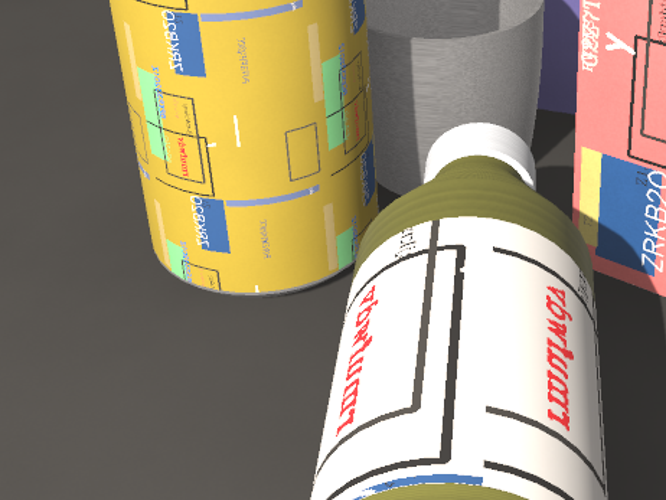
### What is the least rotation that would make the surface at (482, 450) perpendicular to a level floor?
Approx. 81°.

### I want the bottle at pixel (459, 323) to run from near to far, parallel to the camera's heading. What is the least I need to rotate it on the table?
Approx. 10°.

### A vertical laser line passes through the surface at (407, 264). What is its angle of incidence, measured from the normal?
Approx. 25°.

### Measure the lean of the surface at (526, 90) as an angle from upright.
Approx. 3°.

